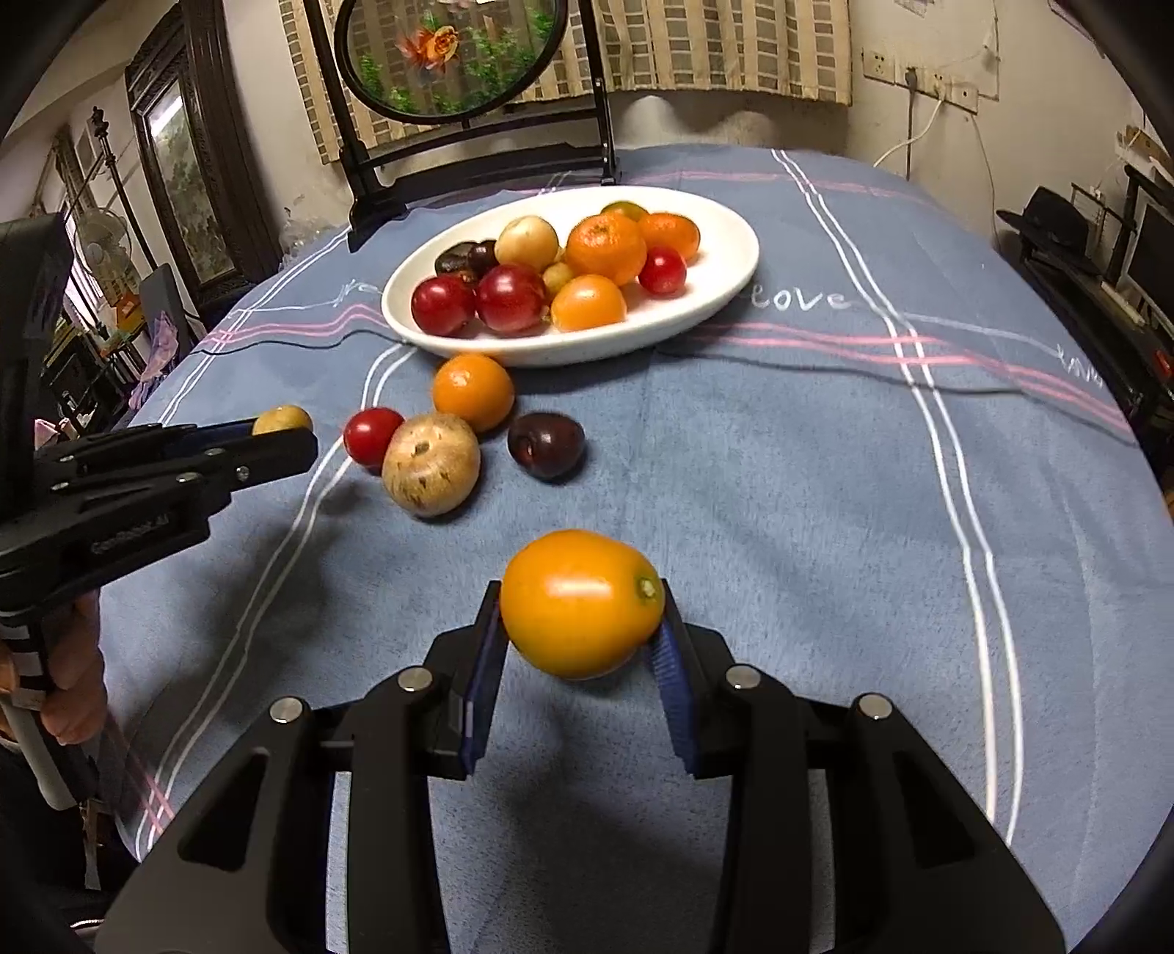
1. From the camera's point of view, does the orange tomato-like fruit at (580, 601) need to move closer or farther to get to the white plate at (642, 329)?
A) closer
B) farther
B
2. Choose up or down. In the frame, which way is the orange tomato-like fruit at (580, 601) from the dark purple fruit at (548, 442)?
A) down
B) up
A
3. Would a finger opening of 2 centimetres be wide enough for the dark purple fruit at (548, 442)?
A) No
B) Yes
A
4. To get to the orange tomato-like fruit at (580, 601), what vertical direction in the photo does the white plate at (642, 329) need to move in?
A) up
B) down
B
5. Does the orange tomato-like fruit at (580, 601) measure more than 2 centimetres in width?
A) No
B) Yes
B
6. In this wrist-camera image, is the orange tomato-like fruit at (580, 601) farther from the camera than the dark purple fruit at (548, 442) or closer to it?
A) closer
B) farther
A
